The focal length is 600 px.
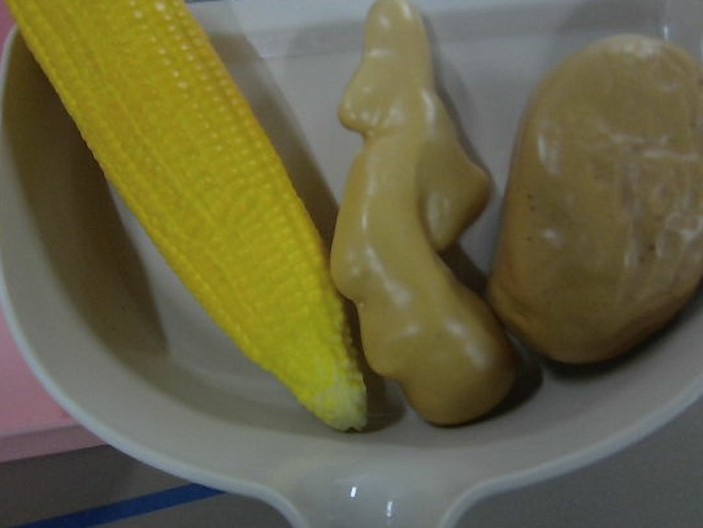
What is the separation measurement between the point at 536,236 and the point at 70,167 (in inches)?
5.89

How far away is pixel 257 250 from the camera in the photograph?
17.4cm

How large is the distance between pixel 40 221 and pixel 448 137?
0.419 ft

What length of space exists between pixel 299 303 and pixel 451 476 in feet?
0.203

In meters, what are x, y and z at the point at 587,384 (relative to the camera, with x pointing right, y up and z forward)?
(0.063, -0.032, 0.163)

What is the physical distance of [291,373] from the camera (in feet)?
0.570

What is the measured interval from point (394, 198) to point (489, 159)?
4.6cm

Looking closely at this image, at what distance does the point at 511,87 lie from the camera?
0.201 m

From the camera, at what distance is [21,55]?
187 mm

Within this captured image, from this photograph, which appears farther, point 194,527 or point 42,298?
point 194,527

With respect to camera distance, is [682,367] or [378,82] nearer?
[682,367]

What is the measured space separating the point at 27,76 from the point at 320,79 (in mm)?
95

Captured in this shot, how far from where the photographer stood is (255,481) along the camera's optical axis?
0.144 metres

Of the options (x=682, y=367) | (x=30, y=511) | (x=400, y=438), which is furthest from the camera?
(x=30, y=511)

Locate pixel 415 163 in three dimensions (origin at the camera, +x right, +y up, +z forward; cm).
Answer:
(1.8, 2.9, 17.3)

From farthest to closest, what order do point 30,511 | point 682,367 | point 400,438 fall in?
point 30,511 > point 400,438 > point 682,367

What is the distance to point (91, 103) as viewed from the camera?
6.88 inches

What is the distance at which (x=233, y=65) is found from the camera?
207 mm

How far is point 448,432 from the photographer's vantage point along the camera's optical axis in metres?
0.167

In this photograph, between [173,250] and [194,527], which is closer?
[173,250]

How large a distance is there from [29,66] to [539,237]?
0.166 metres

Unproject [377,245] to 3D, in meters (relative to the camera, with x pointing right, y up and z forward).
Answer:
(0.007, 0.005, 0.165)

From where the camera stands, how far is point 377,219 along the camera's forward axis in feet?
0.547
